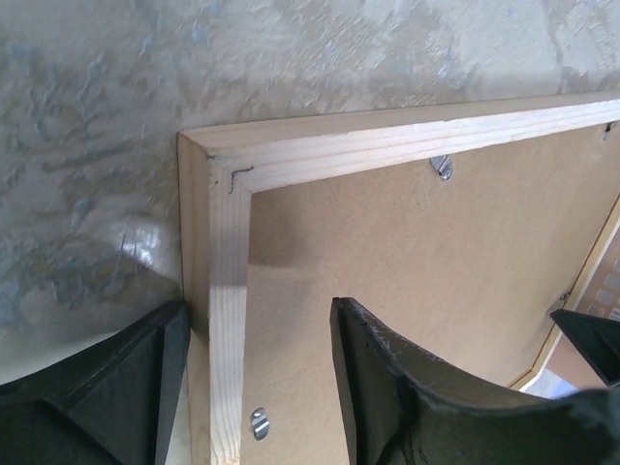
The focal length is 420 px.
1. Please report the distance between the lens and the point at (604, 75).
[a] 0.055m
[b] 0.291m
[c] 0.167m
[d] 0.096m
b
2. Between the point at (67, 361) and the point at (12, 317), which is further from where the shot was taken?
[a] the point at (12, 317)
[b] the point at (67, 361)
a
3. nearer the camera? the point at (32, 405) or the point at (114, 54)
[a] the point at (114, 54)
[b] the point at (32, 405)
b
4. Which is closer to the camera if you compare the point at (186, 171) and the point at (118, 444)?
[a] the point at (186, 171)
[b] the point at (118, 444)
b
